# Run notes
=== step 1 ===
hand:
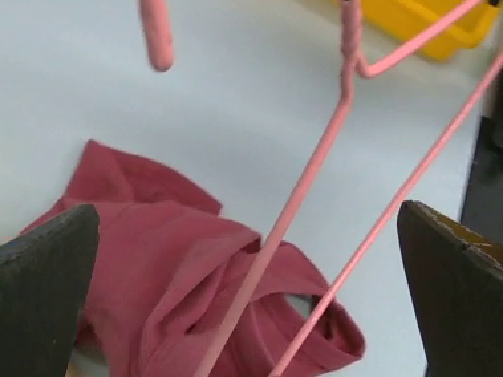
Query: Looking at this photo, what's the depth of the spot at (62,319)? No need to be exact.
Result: It's roughly 5 inches from the lens.
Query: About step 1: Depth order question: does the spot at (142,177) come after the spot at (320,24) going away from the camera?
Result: no
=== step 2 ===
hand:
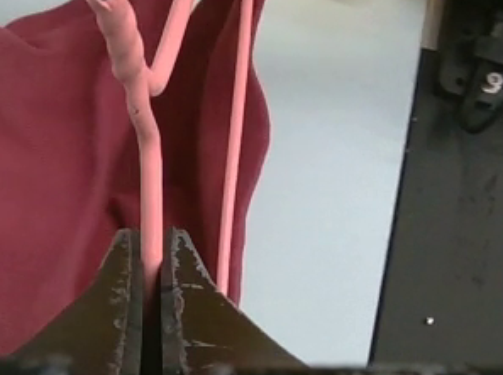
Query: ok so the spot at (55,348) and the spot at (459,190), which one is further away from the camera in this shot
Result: The spot at (459,190) lies farther out.
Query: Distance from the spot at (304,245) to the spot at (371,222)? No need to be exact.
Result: Looks like 2 inches.
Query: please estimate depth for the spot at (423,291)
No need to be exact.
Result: Approximately 17 inches.
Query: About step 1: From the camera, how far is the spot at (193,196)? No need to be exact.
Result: Roughly 18 inches.
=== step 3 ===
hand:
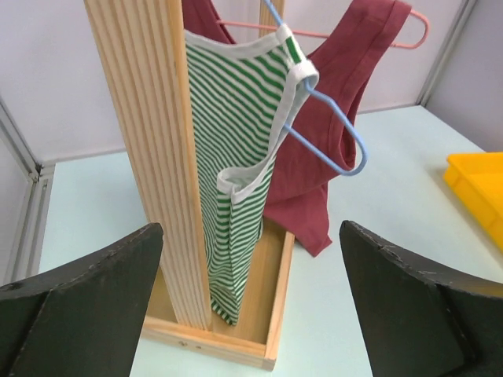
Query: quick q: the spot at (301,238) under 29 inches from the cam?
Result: yes
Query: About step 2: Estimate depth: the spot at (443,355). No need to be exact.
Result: 17 inches.
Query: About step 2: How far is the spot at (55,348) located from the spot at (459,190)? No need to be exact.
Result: Around 16 inches.
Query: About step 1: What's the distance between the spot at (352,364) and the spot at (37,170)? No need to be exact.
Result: ~13 inches
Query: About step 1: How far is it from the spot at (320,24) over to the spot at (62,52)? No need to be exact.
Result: Roughly 10 inches.
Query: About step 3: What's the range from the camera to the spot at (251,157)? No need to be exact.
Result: The camera is 12 inches from the spot at (251,157).
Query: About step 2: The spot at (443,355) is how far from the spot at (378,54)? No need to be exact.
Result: approx 8 inches
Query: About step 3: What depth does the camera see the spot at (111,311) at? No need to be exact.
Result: The depth is 4 inches.
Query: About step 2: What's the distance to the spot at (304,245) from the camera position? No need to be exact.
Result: Roughly 17 inches from the viewpoint.
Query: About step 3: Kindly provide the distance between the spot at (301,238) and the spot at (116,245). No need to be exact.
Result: That's roughly 18 inches.
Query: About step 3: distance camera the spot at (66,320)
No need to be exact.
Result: The depth is 3 inches.
